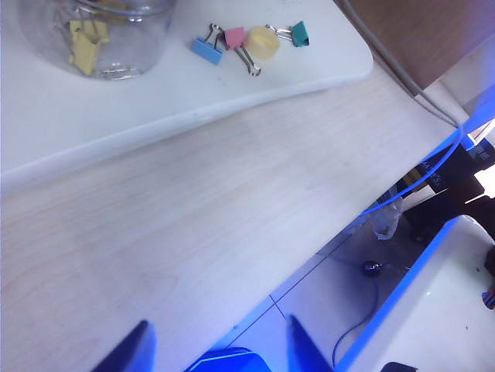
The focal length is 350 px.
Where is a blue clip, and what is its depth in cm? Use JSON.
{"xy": [203, 48], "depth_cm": 30.5}
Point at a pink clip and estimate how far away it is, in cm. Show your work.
Location: (234, 35)
Edge pixels: (233, 28), (236, 47)
Span in pixels = sqrt((236 - 233)**2 + (47 - 28)**2) = 19 px
True span ~ 1.7 cm
Depth = focal length * true span / span in pixels = 350 * 1.7 / 19 = 31.3 cm
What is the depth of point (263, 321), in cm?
104.5
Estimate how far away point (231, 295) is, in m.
0.285
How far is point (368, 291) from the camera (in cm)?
130.1
